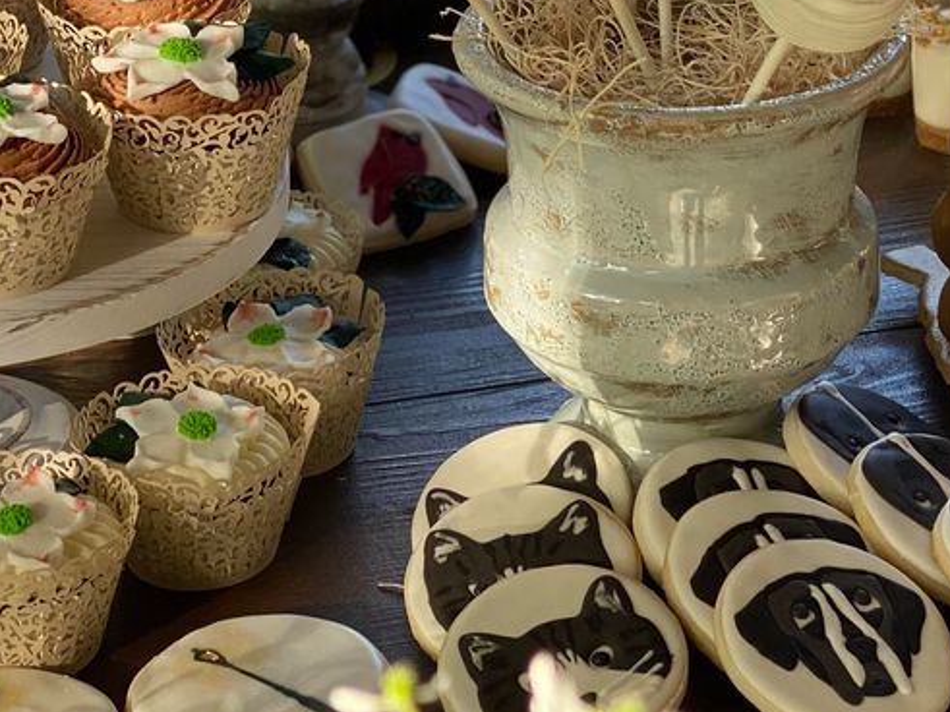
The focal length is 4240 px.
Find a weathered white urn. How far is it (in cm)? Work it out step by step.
Position in the image: (682, 244)
Opposite edges: (490, 298), (863, 198)
Size in pixels = √((863 − 490)² + (298 − 198)²) = 386 px
Physical size ≈ 12.1 cm
Depth = focal length × physical size / size in pixels = 4240 × 12.1 / 386 = 132.9 cm
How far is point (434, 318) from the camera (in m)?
1.495
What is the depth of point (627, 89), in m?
1.321
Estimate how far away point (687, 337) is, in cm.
132.0
